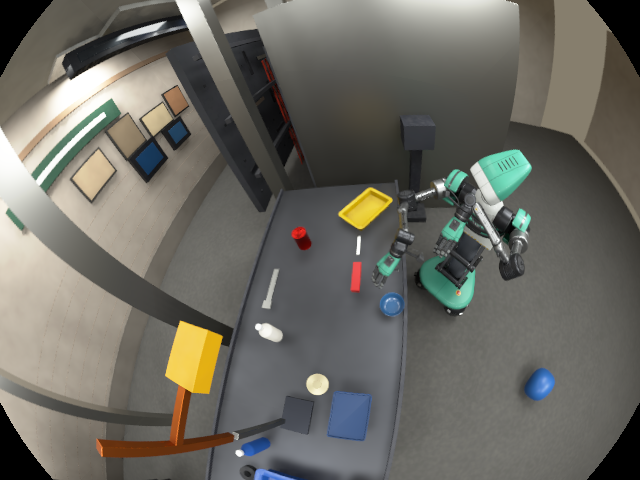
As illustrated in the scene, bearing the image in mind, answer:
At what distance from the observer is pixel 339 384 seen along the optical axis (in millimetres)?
863

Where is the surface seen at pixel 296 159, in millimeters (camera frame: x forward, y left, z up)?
(3662, 419, 1436)

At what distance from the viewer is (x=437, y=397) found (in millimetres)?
1243

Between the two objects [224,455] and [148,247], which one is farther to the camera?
[148,247]

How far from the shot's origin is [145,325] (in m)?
2.354

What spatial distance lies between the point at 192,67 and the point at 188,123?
2.409m

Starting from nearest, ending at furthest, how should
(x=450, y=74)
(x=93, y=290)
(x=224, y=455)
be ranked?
(x=224, y=455) < (x=450, y=74) < (x=93, y=290)

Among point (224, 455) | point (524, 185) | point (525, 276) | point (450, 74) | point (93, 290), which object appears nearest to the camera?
point (224, 455)

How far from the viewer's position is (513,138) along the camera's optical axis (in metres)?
2.739

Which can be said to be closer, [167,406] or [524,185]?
[167,406]

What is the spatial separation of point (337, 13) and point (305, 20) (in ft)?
0.771

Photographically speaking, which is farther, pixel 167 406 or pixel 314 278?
pixel 167 406

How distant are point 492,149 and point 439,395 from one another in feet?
7.461

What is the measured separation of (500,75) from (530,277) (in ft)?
6.443

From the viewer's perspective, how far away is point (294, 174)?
3389 mm

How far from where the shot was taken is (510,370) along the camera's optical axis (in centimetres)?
111.4

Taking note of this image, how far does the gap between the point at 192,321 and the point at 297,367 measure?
28.91 inches

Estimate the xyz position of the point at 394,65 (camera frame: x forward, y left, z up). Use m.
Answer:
(1.179, -0.557, 1.305)

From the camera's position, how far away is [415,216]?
2232 mm

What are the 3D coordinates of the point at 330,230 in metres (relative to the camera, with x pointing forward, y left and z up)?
(1.417, -0.069, 0.062)

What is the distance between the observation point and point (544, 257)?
4.971 ft

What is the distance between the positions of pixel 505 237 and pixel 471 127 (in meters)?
1.216

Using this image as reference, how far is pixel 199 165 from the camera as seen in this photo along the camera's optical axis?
3604 mm
